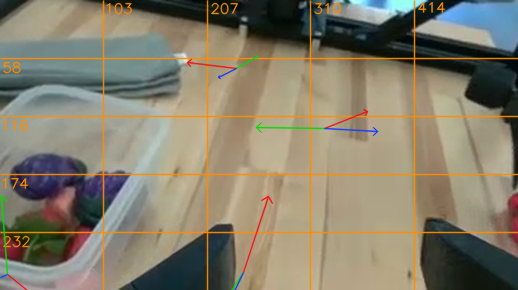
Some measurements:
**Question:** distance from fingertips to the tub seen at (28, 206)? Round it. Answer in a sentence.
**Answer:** From the end effector fingertips to the tub seen at (28, 206) it is 13 inches.

